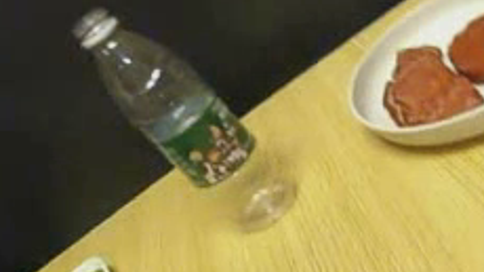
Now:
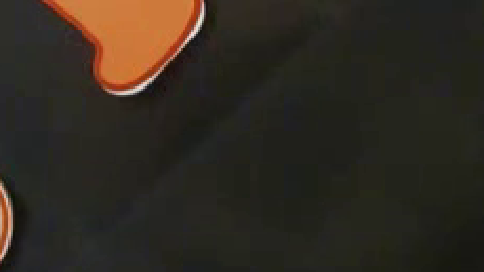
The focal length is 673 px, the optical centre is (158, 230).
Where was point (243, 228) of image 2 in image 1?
out of view
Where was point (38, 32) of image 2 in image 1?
out of view
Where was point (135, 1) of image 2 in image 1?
out of view
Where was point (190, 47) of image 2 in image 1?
out of view
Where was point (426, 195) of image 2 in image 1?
hidden
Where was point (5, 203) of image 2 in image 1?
out of view
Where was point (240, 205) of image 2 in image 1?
out of view
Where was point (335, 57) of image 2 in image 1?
out of view
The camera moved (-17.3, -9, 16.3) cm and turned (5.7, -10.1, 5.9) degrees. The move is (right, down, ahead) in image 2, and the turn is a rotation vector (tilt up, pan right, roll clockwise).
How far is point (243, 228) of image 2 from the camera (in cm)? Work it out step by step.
Same point in image 1: out of view, so can't triangulate
Estimated depth ≈ 64.3 cm
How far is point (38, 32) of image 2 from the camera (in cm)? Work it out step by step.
Same point in image 1: out of view, so can't triangulate
Estimated depth ≈ 55.7 cm
